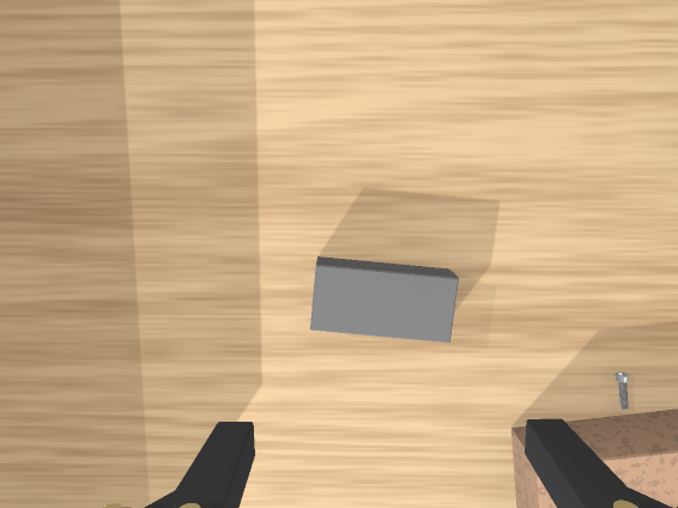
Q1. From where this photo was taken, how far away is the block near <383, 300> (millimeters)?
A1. 236 millimeters

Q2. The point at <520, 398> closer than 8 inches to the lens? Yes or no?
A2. no

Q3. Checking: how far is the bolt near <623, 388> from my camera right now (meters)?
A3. 0.263 meters

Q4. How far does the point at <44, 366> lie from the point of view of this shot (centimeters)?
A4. 26.5 centimeters

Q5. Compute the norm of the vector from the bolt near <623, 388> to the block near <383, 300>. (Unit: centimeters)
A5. 14.1 centimeters

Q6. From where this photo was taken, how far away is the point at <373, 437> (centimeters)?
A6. 27.3 centimeters

